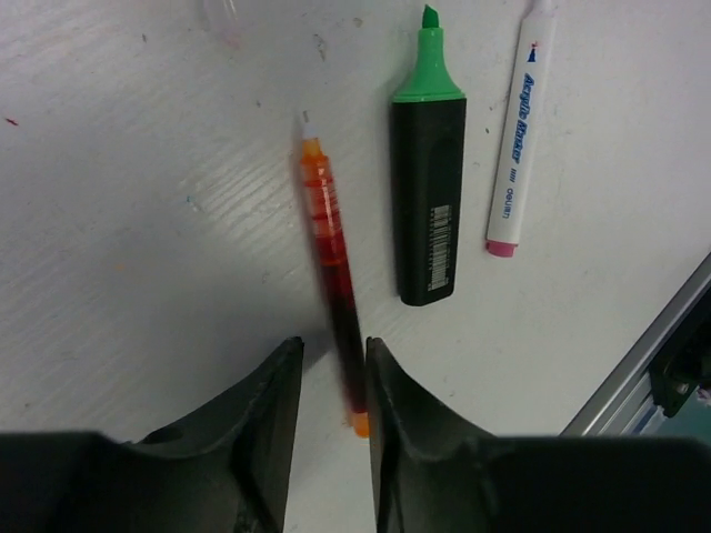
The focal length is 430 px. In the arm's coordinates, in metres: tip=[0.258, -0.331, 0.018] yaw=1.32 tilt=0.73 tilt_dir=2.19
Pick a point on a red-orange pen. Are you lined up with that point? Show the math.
Red-orange pen: at (322, 200)
Spot straight below the gripper: (324, 329)
Error right in the picture ≈ -0.003 m
Error up in the picture ≈ 0.047 m
Picture right, in the arm's axes = (cos(yaw), sin(yaw)) = (cos(1.32), sin(1.32)) = (0.248, 0.969)
Picture up, in the arm's axes = (-sin(yaw), cos(yaw)) = (-0.969, 0.248)
Move = error right × picture right + error up × picture up = -0.003 × (0.248, 0.969) + 0.047 × (-0.969, 0.248) = (-0.046, 0.009) m
New position = tip + move = (0.258, -0.331) + (-0.046, 0.009) = (0.212, -0.322) m
Length of the move = √((-0.046)² + 0.009²) = 0.047 m
Lined up (within 0.02 m)? 0.047 ≥ 0.02, so no
